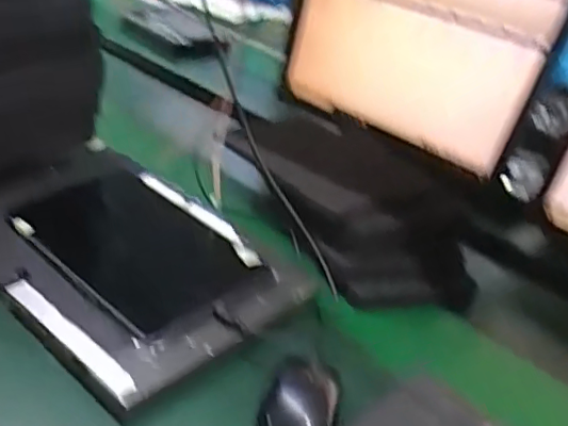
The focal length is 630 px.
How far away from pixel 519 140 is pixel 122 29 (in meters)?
0.837

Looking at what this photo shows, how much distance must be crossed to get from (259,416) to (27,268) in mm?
268

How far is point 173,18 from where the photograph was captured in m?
1.388

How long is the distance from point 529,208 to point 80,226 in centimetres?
61.1

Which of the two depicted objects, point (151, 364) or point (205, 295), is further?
point (205, 295)

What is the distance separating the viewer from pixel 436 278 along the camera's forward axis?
2.375ft

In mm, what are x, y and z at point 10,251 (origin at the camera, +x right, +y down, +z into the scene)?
(-279, 39, 602)

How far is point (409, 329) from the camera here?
2.291 ft

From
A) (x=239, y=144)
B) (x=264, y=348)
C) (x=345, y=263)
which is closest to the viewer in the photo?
(x=264, y=348)

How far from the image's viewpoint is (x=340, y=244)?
701 millimetres

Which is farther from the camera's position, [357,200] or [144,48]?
[144,48]

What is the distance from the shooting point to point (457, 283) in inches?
28.73

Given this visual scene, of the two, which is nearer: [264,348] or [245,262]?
[264,348]

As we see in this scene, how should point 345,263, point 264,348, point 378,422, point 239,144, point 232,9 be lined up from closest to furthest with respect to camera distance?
point 378,422 < point 264,348 < point 345,263 < point 239,144 < point 232,9

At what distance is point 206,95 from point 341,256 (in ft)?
1.869

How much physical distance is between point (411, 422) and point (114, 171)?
44.8cm

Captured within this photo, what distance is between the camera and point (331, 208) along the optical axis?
69.8 cm

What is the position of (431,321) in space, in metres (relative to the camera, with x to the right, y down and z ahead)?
(0.156, 0.119, 0.716)

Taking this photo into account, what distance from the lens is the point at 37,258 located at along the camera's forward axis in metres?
0.597

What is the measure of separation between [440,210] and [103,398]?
41.3cm

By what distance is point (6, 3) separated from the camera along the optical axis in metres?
0.613

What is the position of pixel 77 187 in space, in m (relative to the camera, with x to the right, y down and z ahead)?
(-0.242, -0.030, 0.709)

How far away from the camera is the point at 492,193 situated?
921mm
